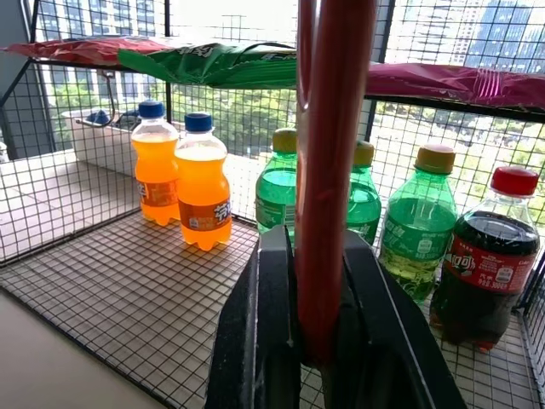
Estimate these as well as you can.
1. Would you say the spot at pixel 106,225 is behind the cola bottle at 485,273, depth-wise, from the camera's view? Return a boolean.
true
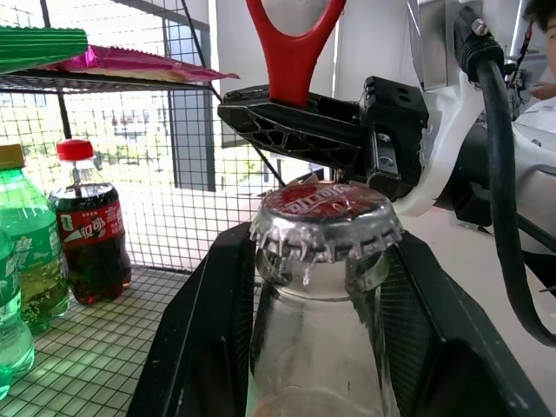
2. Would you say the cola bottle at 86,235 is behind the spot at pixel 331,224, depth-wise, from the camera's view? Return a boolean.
true
